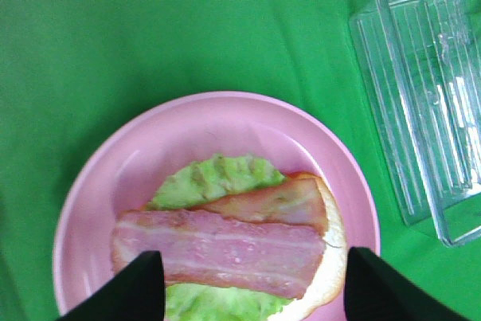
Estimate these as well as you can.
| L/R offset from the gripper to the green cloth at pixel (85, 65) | left by 9.9 centimetres |
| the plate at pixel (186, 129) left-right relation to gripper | left |
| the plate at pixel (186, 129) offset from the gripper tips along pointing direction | 14.2 centimetres |
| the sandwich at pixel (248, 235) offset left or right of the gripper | left by 0.1 centimetres |
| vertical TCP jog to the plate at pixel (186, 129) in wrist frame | up by 1.0 centimetres |
